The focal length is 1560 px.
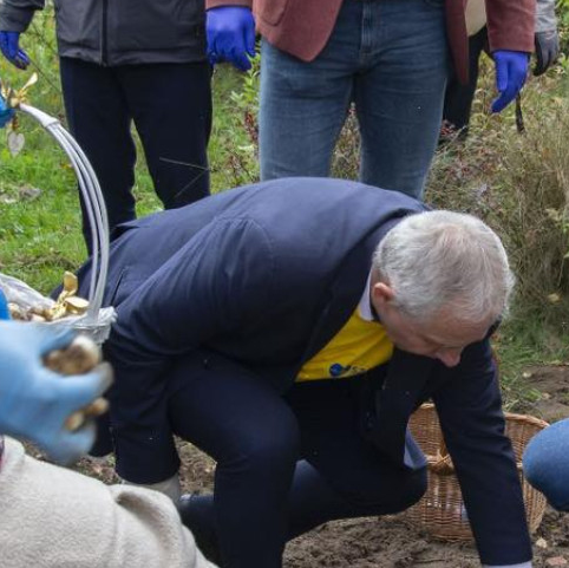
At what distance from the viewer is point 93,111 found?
4.70 metres

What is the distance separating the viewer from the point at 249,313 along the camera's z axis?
2.95 m

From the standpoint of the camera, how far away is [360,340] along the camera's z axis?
9.98ft

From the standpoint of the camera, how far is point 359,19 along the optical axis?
154 inches

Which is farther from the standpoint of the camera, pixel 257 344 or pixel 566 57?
pixel 566 57

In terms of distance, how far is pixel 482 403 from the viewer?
3.08 meters

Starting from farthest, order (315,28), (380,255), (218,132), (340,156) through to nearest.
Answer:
1. (218,132)
2. (340,156)
3. (315,28)
4. (380,255)

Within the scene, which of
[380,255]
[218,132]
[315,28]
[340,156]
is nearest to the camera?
[380,255]

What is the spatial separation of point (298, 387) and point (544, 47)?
1.99m

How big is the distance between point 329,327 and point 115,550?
90 centimetres

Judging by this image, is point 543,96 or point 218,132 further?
point 218,132

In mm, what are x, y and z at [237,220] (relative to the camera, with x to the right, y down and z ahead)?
(-89, -122, 2977)

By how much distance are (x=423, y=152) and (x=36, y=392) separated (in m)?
2.74

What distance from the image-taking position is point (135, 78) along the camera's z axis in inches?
181

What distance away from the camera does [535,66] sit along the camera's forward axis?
522 cm

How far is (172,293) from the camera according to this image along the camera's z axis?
2966mm

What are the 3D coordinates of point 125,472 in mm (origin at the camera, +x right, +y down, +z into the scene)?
(-320, 380, 3172)

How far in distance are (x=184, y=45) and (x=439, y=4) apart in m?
0.88

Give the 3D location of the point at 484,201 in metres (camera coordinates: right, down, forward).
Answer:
(0.63, -0.26, 4.87)

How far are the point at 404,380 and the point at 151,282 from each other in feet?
1.72

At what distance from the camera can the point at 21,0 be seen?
16.4ft

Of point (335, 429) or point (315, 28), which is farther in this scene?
point (315, 28)

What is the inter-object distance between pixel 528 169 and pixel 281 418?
6.96 ft
